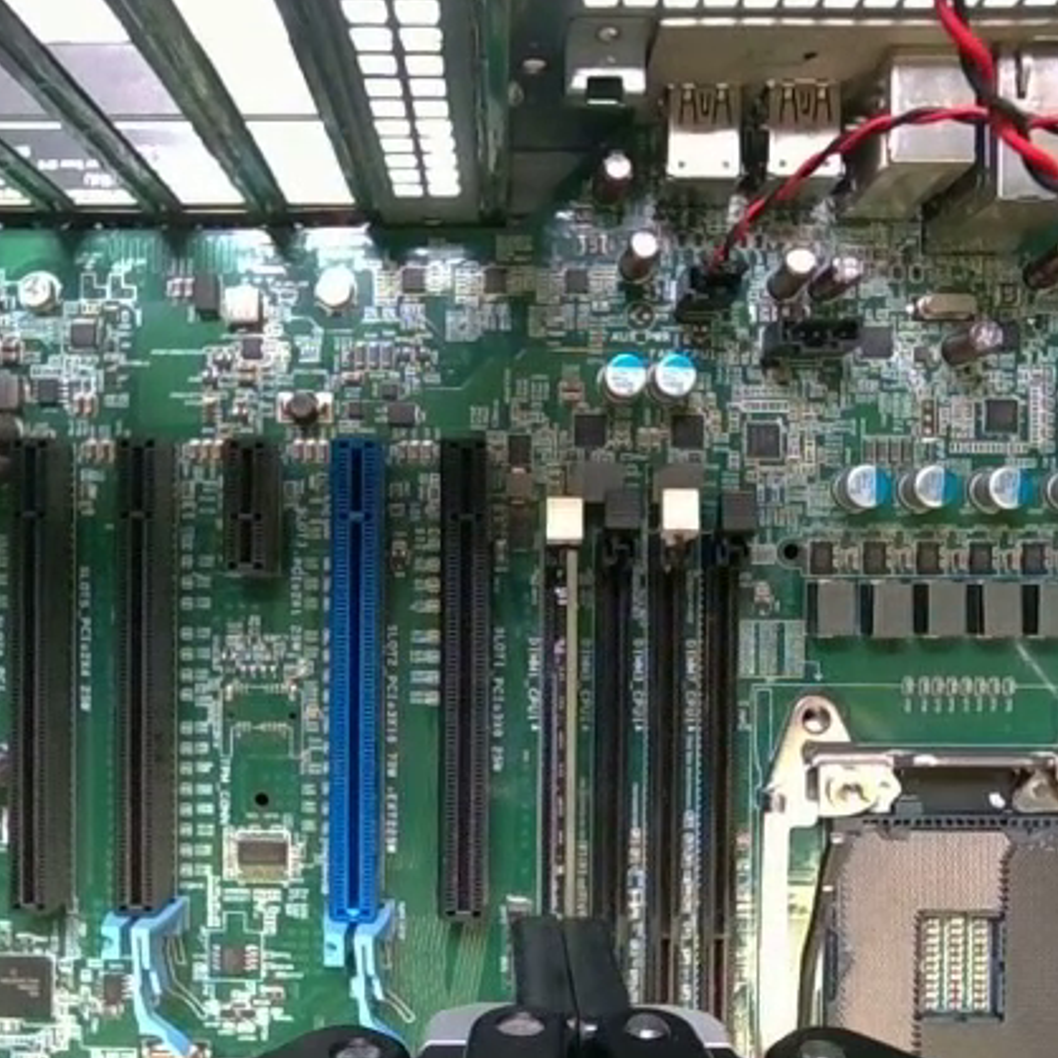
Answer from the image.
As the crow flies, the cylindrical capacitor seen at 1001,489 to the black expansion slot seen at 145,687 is 17 cm.
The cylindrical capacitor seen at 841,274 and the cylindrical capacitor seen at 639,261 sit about 4 cm from each other.
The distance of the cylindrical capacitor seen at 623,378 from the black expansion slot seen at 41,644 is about 12 cm.
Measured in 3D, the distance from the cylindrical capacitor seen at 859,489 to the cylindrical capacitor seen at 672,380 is 4 cm.
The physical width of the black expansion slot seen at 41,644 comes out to 1 cm.
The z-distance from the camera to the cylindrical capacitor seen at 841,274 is 18 cm.
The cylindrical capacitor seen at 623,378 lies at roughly 19 cm from the camera.
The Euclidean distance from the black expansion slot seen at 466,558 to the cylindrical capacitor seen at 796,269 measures 8 cm.
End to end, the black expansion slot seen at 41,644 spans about 9 cm.
